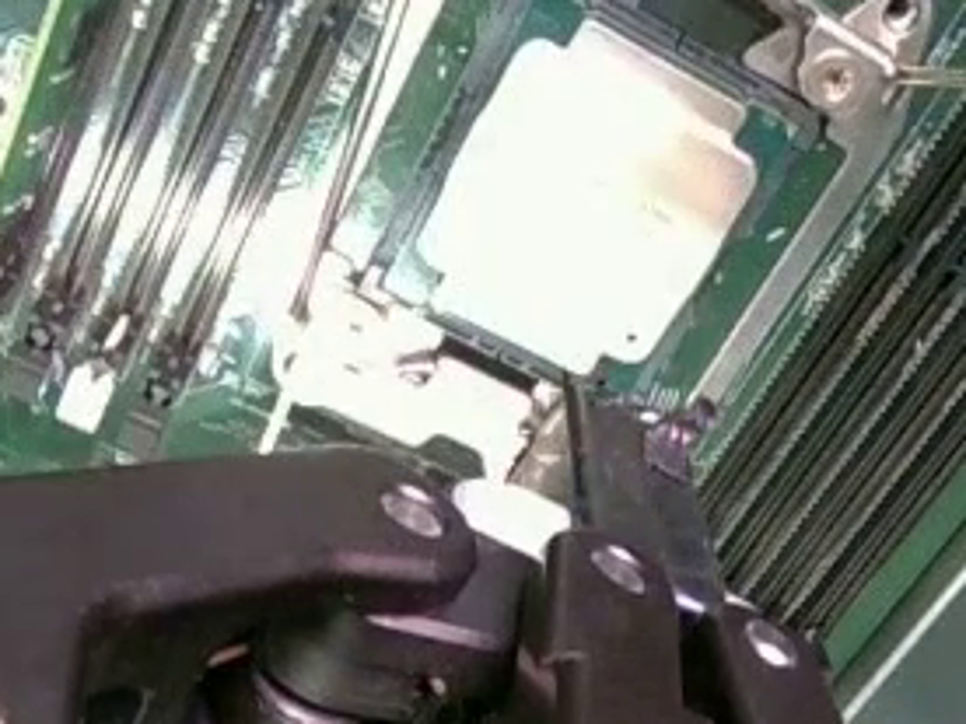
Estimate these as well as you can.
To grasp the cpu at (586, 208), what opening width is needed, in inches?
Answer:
Approximately 1.7in.
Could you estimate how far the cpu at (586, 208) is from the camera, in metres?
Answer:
0.212m.
